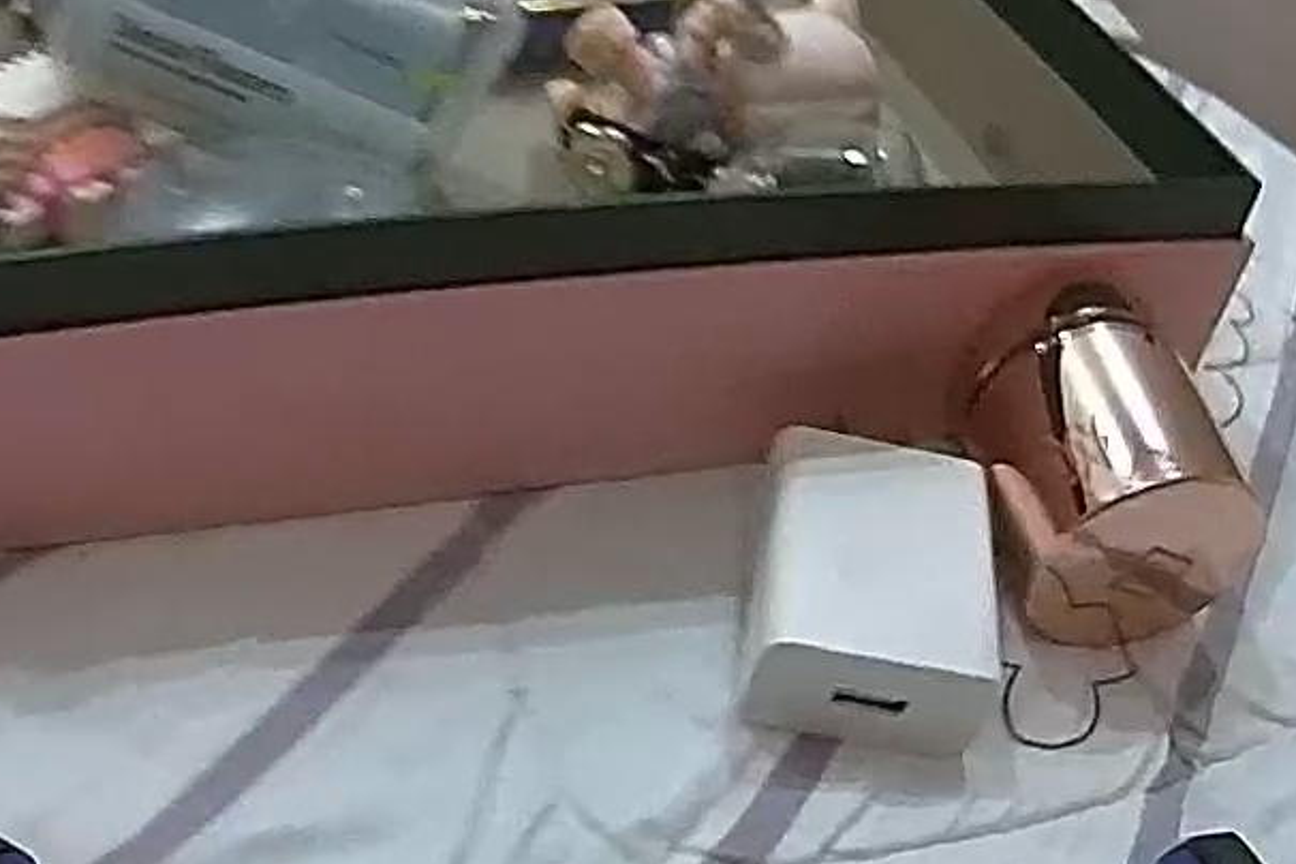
[request] Which of the rose-gold metal bottle at [1121, 463] or the white charger block at [875, 612] has the larger y coordinate if y increases downward in the image?
[reply] the white charger block
[request] To carry the rose-gold metal bottle at [1121, 463] over to the white charger block at [875, 612], should the arm head toward the left side of the frame?
[reply] yes
[request] Reading the image from right to left, which do you come to first, the white charger block at [875, 612] or the rose-gold metal bottle at [1121, 463]?
[reply] the rose-gold metal bottle
[request] If the image is covered over from the top downward, is the rose-gold metal bottle at [1121, 463] hidden before the white charger block at [875, 612]?
[reply] yes
